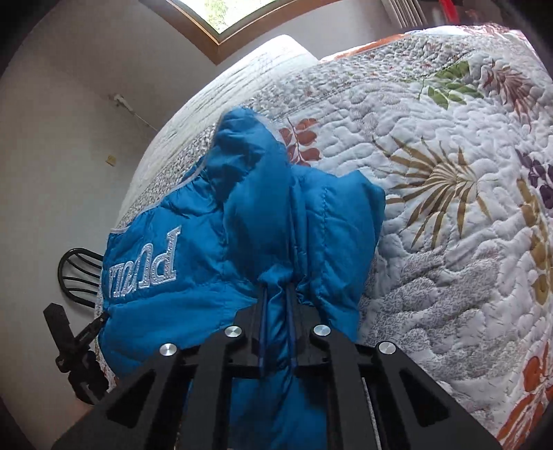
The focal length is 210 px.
Is the spot at (183,214) less than 0.4 meters away from where the picture was taken?
Yes
Work out how far the spot at (343,296) is from the camera's viewpoint.
0.098 meters
Farther one, the spot at (455,243) or the spot at (407,125)?
The spot at (407,125)
Does the camera see the spot at (174,262) at a greater distance than the spot at (194,196)?
No
Estimate depth: the spot at (308,389).
0.083 meters
